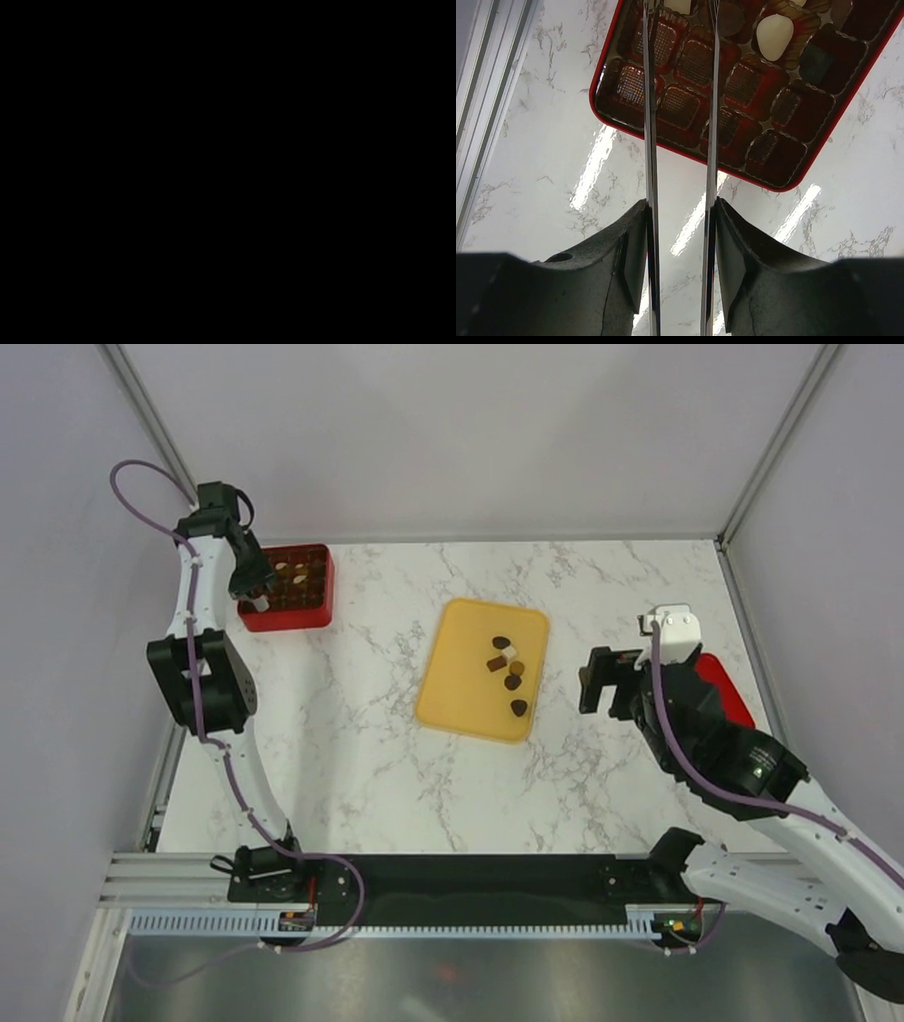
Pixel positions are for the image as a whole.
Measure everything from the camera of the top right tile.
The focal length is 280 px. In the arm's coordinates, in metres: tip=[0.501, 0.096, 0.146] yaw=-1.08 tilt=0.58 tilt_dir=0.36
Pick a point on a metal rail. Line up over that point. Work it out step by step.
Metal rail: at (484, 105)
Spot straight below the gripper: (671, 148)
Offset right in the image ≈ -0.170 m
Offset up in the image ≈ 0.045 m
Image right, in the arm's axes = (cos(yaw), sin(yaw)) = (cos(-1.08), sin(-1.08)) = (0.471, -0.882)
Image up, in the arm's axes = (-sin(yaw), cos(yaw)) = (0.882, 0.471)
Move = offset right × image right + offset up × image up = -0.170 × (0.471, -0.882) + 0.045 × (0.882, 0.471) = (-0.040, 0.171) m
Target = tip + move = (0.501, 0.096) + (-0.040, 0.171) = (0.461, 0.267) m
Distance to move = √((-0.040)² + 0.171²) = 0.176 m
Lined up already (within 0.02 m)? 0.176 ≥ 0.02, so no
